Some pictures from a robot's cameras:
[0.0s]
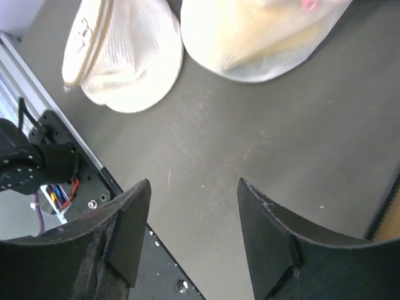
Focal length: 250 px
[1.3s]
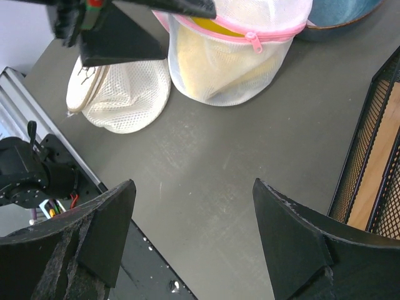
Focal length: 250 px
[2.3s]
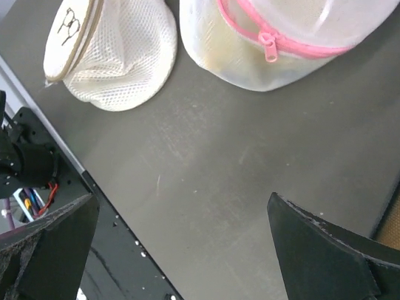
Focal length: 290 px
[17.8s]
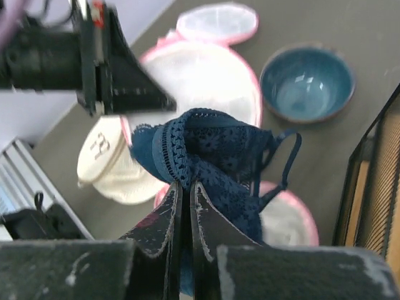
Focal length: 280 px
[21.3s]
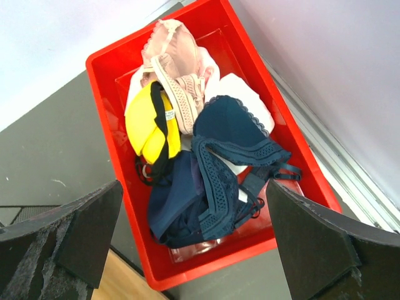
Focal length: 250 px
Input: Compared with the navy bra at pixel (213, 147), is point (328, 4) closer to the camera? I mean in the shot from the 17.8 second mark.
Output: No.
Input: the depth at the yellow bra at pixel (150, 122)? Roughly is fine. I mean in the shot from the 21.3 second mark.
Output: ~14 inches.
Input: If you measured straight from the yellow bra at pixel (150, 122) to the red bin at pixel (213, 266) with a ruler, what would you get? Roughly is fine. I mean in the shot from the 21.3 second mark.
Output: ~9 inches.
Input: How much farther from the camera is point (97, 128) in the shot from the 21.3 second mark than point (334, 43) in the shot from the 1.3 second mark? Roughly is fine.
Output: 7 inches.
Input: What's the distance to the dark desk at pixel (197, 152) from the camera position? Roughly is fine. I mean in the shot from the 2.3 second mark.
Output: ~14 inches.
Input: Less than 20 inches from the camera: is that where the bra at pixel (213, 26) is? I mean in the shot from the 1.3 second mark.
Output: Yes.
